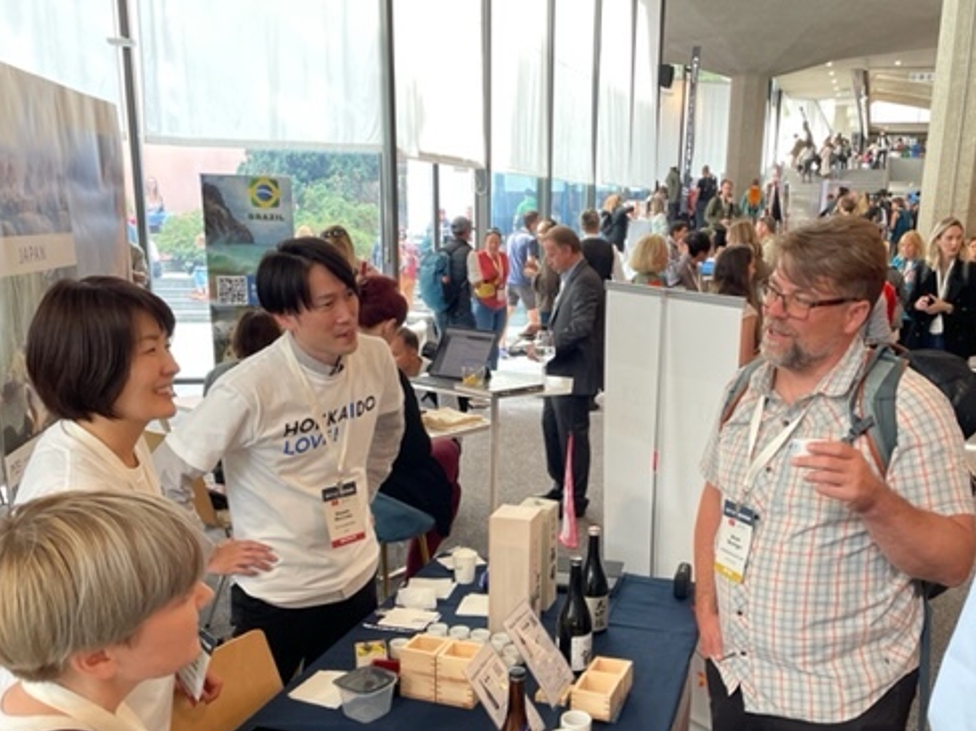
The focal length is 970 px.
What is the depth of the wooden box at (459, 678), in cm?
214.4
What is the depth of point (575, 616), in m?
2.285
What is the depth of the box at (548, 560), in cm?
274.1
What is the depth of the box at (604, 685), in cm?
215.3
